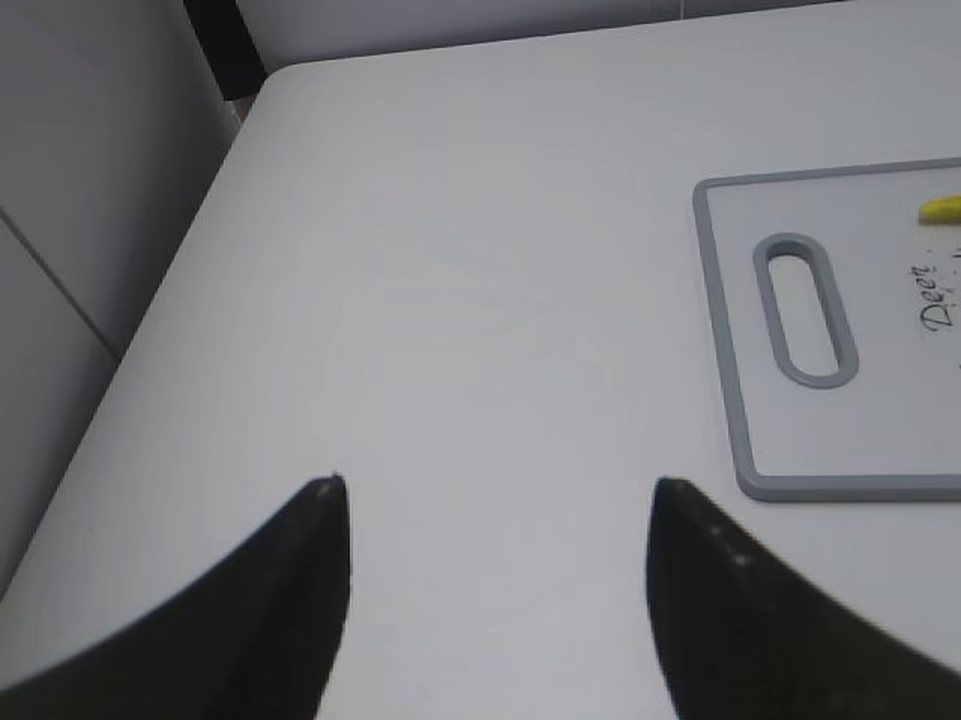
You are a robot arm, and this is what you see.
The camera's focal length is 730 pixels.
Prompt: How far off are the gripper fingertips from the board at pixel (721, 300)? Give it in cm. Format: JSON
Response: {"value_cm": 34.0}

